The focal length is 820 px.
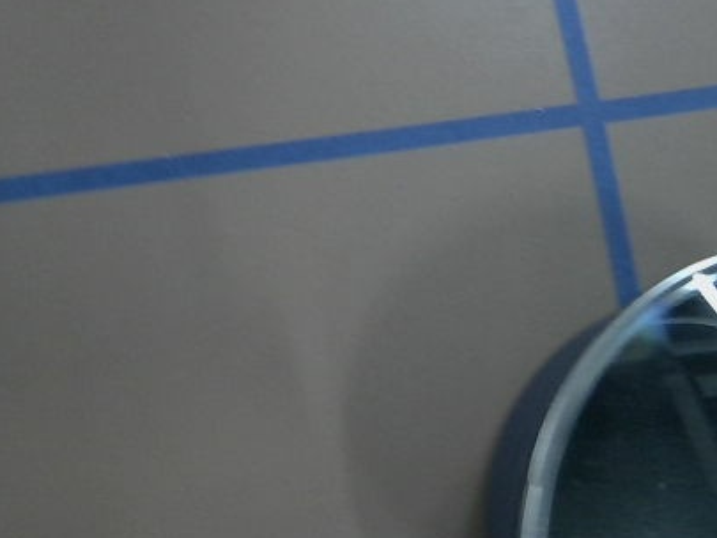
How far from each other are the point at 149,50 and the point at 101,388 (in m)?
0.132

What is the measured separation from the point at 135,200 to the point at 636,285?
0.200 m

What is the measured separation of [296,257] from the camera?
0.321 m

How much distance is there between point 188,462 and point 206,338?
0.045 metres

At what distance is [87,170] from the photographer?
1.061 ft

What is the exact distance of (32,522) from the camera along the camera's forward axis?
12.00 inches

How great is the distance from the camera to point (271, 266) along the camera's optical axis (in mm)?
321

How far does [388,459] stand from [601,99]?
169 millimetres

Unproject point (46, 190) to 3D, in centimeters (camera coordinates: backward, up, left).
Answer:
(-32.2, 3.0, 11.7)

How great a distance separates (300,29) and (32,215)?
126 mm

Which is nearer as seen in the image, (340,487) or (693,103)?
(340,487)

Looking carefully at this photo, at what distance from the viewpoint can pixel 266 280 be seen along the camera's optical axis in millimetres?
320

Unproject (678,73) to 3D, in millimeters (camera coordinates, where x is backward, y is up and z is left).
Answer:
(-337, 83, -136)

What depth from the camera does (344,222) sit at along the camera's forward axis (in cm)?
32.4

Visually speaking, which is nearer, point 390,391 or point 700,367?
point 700,367

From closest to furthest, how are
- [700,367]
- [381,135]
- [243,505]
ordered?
[700,367] < [243,505] < [381,135]

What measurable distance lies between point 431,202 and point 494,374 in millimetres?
72

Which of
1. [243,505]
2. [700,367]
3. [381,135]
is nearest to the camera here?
[700,367]

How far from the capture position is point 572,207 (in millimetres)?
327

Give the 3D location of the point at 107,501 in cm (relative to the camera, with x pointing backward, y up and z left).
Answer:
(-30.6, -8.2, 8.9)

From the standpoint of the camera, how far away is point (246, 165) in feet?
1.069

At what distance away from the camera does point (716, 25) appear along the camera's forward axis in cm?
34.0

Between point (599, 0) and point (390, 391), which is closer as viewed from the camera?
point (390, 391)
